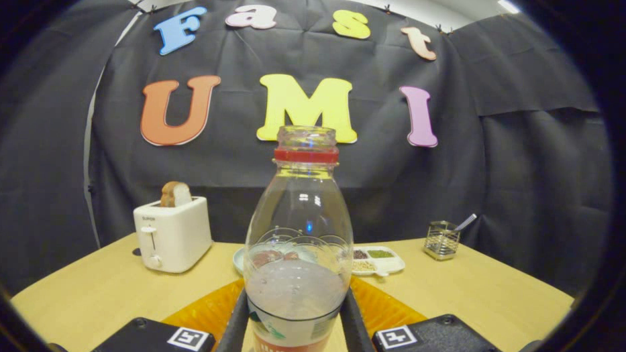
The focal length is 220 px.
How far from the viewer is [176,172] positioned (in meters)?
0.64

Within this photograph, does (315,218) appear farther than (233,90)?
No

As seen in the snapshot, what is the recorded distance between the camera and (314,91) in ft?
2.48

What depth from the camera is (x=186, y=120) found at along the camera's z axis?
2.144ft

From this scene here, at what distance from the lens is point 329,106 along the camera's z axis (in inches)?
29.89

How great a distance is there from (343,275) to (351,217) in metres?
0.68

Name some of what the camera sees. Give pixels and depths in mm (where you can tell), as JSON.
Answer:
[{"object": "white toaster", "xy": [172, 233], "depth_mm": 384}, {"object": "divided dish", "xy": [377, 260], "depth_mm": 485}, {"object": "clear plastic bottle", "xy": [298, 248]}, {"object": "wooden table", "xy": [92, 295]}, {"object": "small wire holder", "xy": [441, 240]}]

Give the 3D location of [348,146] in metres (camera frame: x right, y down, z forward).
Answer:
(0.128, -0.121, 0.761)

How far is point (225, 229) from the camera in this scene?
0.68 metres

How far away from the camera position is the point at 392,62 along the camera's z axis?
812 millimetres

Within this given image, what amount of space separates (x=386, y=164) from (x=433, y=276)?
0.49 meters

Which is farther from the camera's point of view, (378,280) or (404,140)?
(404,140)

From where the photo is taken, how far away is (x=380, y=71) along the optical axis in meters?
0.81

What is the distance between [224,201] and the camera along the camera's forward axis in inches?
26.70

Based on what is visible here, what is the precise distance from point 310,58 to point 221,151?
55.5 cm

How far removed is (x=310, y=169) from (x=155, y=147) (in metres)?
0.78

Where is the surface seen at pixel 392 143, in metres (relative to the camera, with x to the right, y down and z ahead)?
(0.305, -0.143, 0.776)
